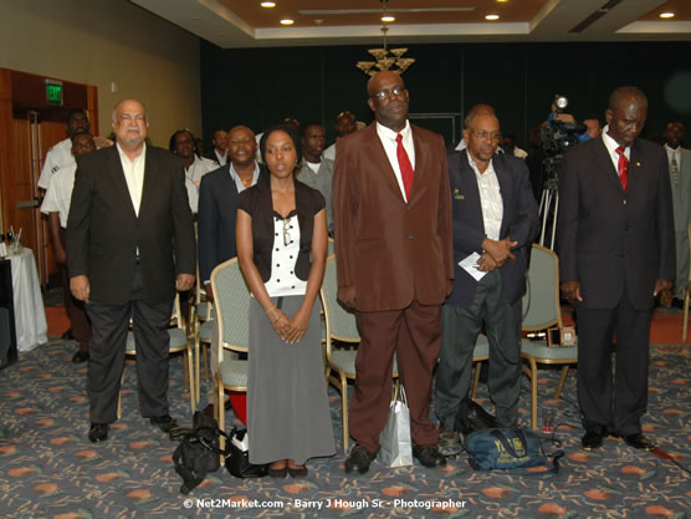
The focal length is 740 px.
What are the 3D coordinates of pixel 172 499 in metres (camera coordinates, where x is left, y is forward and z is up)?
(0.80, 3.42, -1.11)

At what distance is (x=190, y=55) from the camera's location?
47.2ft

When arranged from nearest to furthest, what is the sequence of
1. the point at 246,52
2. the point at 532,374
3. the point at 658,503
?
1. the point at 658,503
2. the point at 532,374
3. the point at 246,52

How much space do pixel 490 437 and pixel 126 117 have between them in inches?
98.9

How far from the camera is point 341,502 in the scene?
3393 mm

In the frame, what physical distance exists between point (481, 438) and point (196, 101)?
12.3 metres

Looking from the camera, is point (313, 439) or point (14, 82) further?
point (14, 82)

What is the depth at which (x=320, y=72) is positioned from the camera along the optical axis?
14.9m

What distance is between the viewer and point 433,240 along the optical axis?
359cm

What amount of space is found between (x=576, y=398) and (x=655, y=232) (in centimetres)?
149

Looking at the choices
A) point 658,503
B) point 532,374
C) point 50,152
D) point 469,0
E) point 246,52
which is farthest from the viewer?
point 246,52

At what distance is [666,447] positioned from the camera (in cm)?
407

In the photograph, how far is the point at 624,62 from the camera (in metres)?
14.7

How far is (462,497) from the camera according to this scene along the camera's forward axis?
136 inches

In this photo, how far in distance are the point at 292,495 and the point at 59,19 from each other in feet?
24.5

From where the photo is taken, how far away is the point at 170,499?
135 inches

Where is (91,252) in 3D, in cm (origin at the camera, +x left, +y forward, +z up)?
(137, 397, 4)

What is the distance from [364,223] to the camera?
355 centimetres

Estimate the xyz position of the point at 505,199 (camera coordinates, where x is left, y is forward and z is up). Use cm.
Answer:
(-84, 392, 31)

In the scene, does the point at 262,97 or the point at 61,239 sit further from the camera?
the point at 262,97

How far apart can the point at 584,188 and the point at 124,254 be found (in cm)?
245

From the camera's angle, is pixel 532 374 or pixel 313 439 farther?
pixel 532 374

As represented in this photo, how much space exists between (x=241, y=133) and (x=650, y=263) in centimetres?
257
